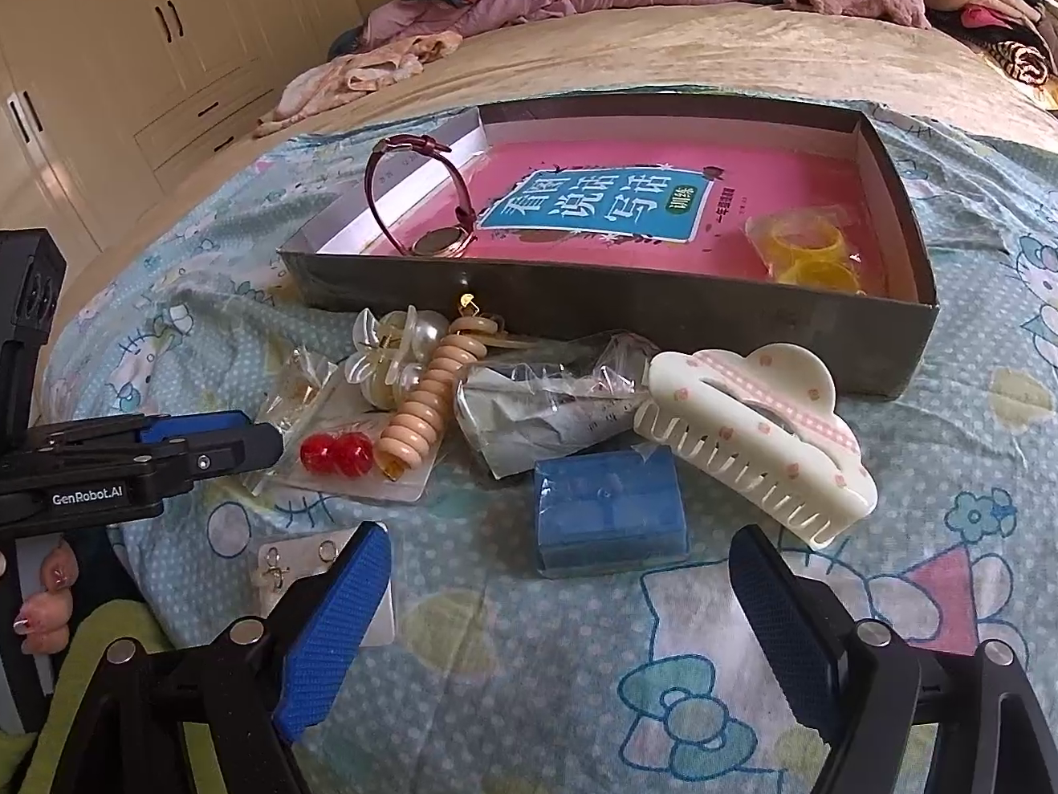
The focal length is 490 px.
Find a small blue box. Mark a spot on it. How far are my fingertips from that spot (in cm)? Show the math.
Where the fingertips would meet: pixel (564, 537), depth ≈ 12.9 cm
Small blue box: pixel (611, 513), depth ≈ 12.8 cm
Forward = object depth − fingertip depth = 12.8 − 12.9 = -0.1 cm
Right of the fingertips ≈ 1.2 cm
Down from the fingertips ≈ -0.7 cm
Total distance = √(forward² + right² + down²) = √((-0.1)² + 1.2² + (-0.7)²) = 1.4 cm
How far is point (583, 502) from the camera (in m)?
0.132
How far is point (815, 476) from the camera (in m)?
0.116
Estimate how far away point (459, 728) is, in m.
0.116
